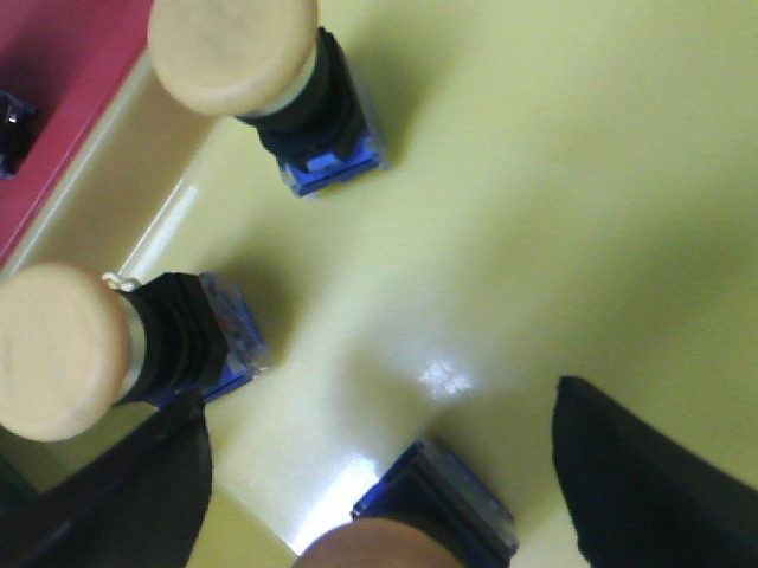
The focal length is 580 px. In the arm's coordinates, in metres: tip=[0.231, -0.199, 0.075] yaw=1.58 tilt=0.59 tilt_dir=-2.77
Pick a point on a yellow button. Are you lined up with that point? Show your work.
Yellow button: at (379, 548)
Where the gripper would land: (439, 412)
Gap right in the picture ≈ 0.003 m
Gap up in the picture ≈ -0.016 m
Picture right, in the arm's axes = (cos(yaw), sin(yaw)) = (cos(1.58), sin(1.58)) = (-0.009, 1.000)
Picture up, in the arm's axes = (-sin(yaw), cos(yaw)) = (-1.000, -0.009)
Move = gap right × picture right + gap up × picture up = 0.003 × (-0.009, 1.000) + (-0.016) × (-1.000, -0.009) = (0.016, 0.003) m
Goal = tip + move = (0.231, -0.199) + (0.016, 0.003) = (0.247, -0.196) m
Distance to move = √(0.016² + 0.003²) = 0.016 m
Lined up (within 0.02 m)? 0.016 < 0.02, so yes
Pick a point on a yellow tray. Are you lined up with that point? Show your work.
Yellow tray: at (545, 178)
Where the gripper would land: (439, 412)
Gap right in the picture ≈ 0.037 m
Gap up in the picture ≈ 0.071 m
Picture right, in the arm's axes = (cos(yaw), sin(yaw)) = (cos(1.58), sin(1.58)) = (-0.009, 1.000)
Picture up, in the arm's axes = (-sin(yaw), cos(yaw)) = (-1.000, -0.009)
Move = gap right × picture right + gap up × picture up = 0.037 × (-0.009, 1.000) + 0.071 × (-1.000, -0.009) = (-0.071, 0.036) m
Goal = tip + move = (0.231, -0.199) + (-0.071, 0.036) = (0.160, -0.163) m
Distance to move = √((-0.071)² + 0.036²) = 0.080 m
Lined up (within 0.02 m)? 0.080 ≥ 0.02, so no
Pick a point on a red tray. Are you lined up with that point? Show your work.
Red tray: at (59, 60)
Where the gripper would land: (439, 412)
Gap right in the picture ≈ -0.141 m
Gap up in the picture ≈ 0.135 m
Picture right, in the arm's axes = (cos(yaw), sin(yaw)) = (cos(1.58), sin(1.58)) = (-0.009, 1.000)
Picture up, in the arm's axes = (-sin(yaw), cos(yaw)) = (-1.000, -0.009)
Move = gap right × picture right + gap up × picture up = -0.141 × (-0.009, 1.000) + 0.135 × (-1.000, -0.009) = (-0.134, -0.142) m
Goal = tip + move = (0.231, -0.199) + (-0.134, -0.142) = (0.097, -0.341) m
Distance to move = √((-0.134)² + (-0.142)²) = 0.195 m
Lined up (within 0.02 m)? 0.195 ≥ 0.02, so no
